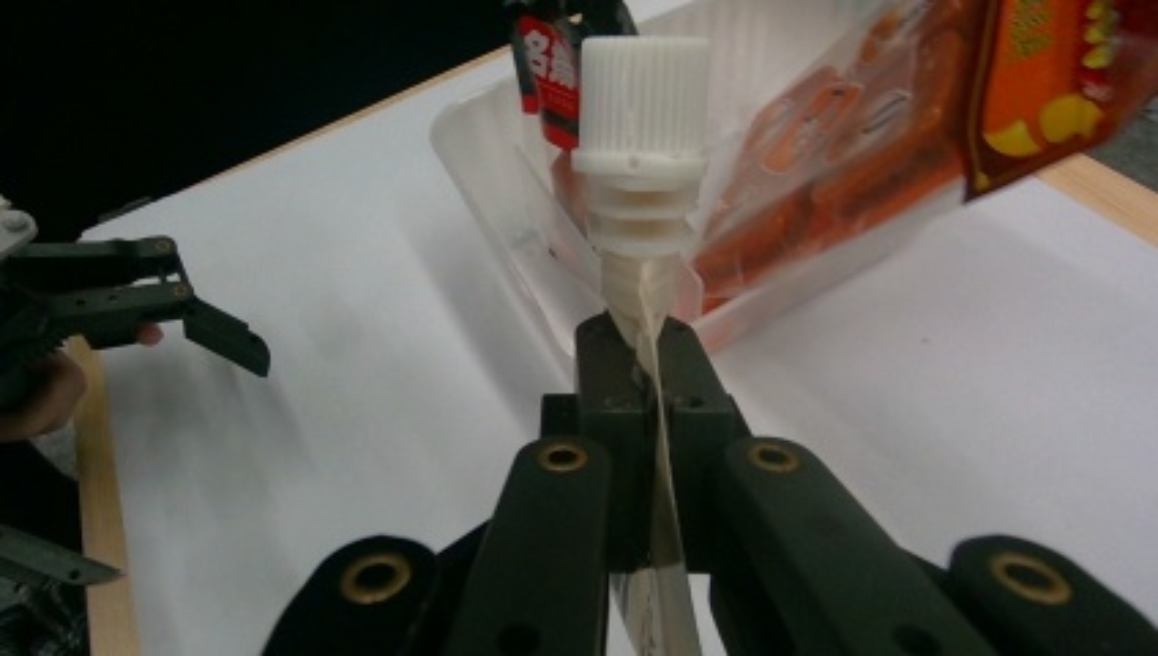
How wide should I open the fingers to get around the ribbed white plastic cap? 0.019 m
